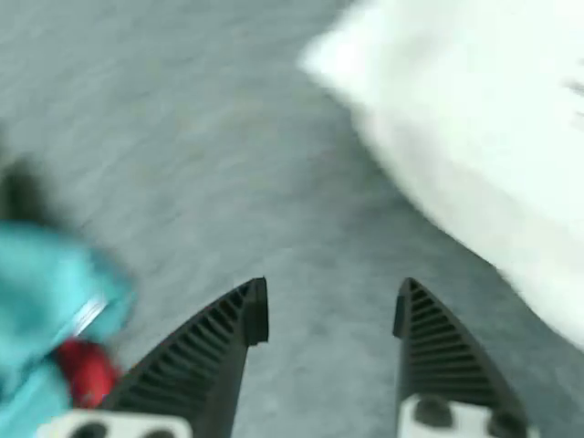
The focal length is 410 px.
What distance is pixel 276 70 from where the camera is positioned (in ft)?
0.857

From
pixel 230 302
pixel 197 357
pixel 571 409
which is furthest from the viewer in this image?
pixel 571 409

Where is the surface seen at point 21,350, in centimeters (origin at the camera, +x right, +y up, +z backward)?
(-15.0, -7.3, -23.1)

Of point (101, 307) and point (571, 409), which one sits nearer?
point (571, 409)

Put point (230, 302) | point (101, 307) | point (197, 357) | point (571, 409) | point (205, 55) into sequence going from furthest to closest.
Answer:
1. point (205, 55)
2. point (101, 307)
3. point (571, 409)
4. point (230, 302)
5. point (197, 357)

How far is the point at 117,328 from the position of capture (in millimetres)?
255

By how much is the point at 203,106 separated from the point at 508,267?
205 mm

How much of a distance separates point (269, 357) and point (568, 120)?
211 millimetres

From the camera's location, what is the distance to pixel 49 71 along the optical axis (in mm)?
295

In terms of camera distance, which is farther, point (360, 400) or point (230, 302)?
point (360, 400)

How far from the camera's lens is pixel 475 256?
0.736 ft

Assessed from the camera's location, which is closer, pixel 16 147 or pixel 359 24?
pixel 359 24

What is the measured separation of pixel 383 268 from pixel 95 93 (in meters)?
0.225

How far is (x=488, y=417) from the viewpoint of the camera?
74 mm

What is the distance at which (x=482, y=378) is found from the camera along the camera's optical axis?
0.085m

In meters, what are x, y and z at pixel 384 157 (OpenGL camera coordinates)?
(0.055, 0.036, -0.240)

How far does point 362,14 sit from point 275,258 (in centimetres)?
15.8

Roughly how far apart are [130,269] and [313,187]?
12.7cm

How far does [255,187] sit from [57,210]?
0.455 ft

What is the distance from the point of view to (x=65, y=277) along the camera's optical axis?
24.6cm

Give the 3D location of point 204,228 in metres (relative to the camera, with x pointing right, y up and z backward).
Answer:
(-0.053, -0.006, -0.257)

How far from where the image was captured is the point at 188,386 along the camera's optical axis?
0.086 metres

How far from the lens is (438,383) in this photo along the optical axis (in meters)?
0.086
